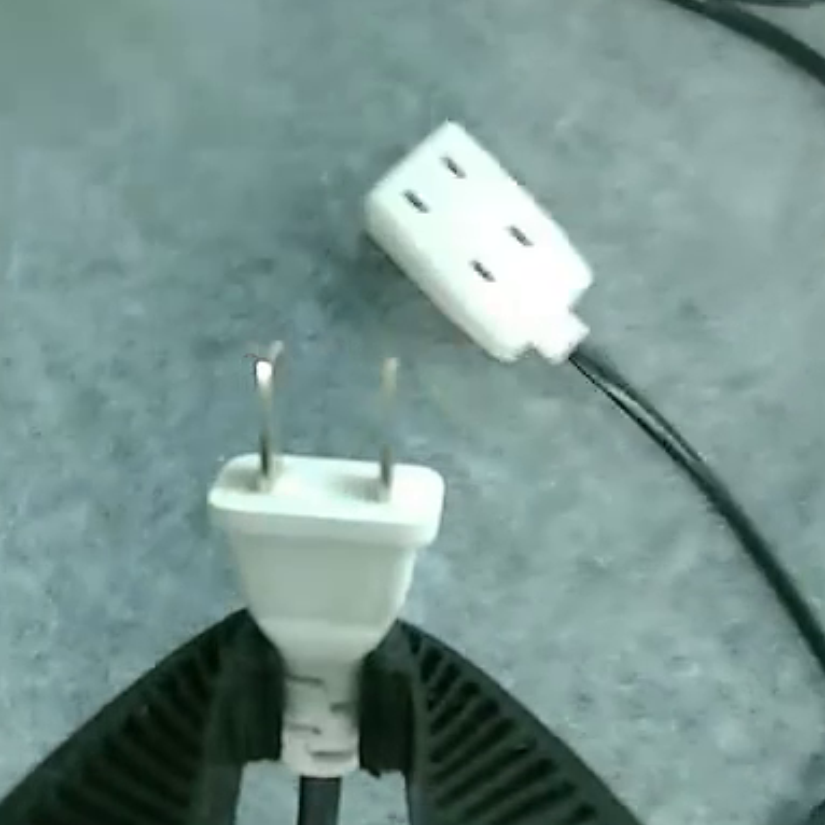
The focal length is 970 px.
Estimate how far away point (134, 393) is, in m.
0.23
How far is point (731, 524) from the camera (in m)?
0.23
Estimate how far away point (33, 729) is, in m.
0.21
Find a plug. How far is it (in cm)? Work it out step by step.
Pixel: (455, 222)
Edge pixels: (397, 164), (577, 344)
Size in pixels = √((577 - 397)² + (344 - 164)²) = 255 px
Actual size ≈ 5.8 cm
Distance = focal length × actual size / size in pixels = 970 × 5.8 / 255 = 22.1 cm
